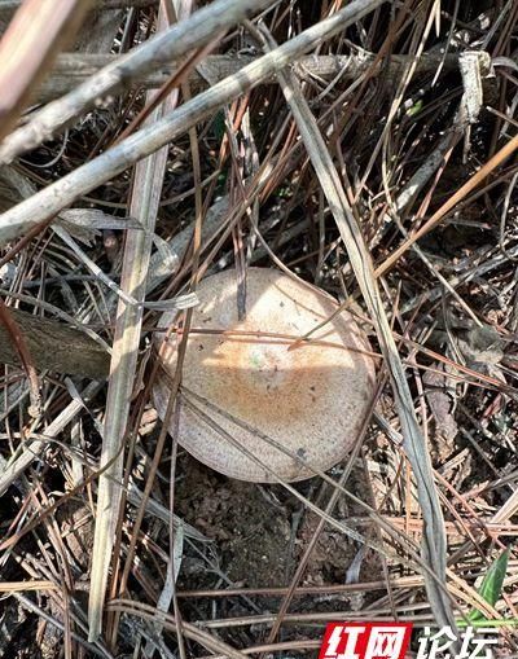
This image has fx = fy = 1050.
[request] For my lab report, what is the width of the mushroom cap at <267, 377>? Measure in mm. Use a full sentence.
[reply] The estimated width of the mushroom cap at <267, 377> is 64 mm.
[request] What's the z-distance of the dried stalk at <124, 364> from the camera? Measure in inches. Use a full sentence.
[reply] The distance between the lens and the dried stalk at <124, 364> is 12.1 in.
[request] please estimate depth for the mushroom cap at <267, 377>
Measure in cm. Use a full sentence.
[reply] The z-distance from the camera to the mushroom cap at <267, 377> is 32.4 cm.
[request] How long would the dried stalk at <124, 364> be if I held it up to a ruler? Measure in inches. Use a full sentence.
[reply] Measured end to end, the dried stalk at <124, 364> is approximately 7.3 in.
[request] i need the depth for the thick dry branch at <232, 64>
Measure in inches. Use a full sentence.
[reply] In camera coordinates, the thick dry branch at <232, 64> has a depth of 12.1 in.
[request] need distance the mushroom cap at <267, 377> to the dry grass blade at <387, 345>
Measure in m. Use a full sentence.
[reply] The real-world distance between the mushroom cap at <267, 377> and the dry grass blade at <387, 345> is approximately 0.048 m.
